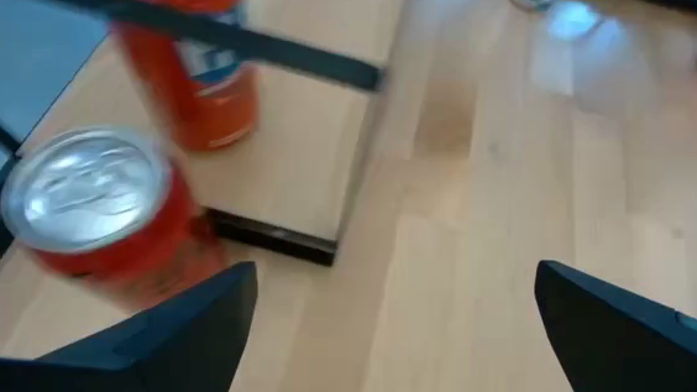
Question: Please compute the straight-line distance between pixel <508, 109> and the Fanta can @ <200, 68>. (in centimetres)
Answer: 27.3 centimetres.

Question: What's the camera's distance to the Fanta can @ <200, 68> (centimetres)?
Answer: 19.1 centimetres.

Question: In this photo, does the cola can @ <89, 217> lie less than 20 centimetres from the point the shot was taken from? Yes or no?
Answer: Yes.

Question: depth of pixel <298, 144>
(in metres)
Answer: 0.264 metres.

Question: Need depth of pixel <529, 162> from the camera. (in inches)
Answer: 13.2 inches.

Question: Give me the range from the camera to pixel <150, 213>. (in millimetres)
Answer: 149 millimetres.

